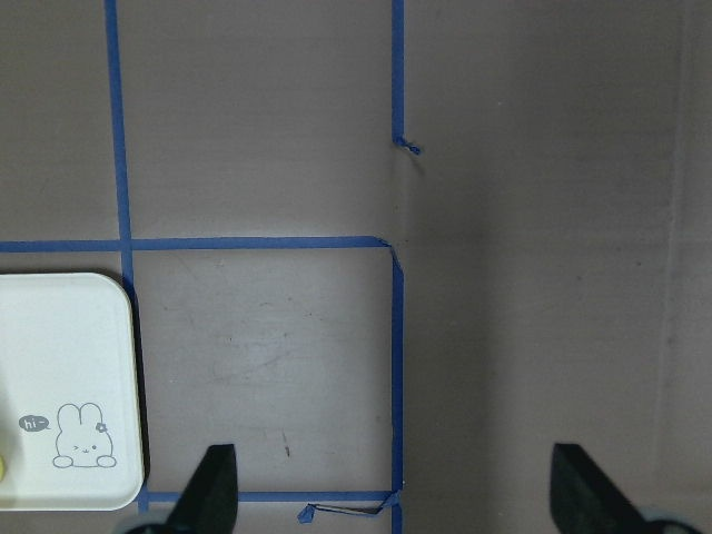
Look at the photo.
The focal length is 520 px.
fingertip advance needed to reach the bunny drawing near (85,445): 30 centimeters
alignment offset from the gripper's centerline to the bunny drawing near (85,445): left: 27 centimeters and down: 14 centimeters
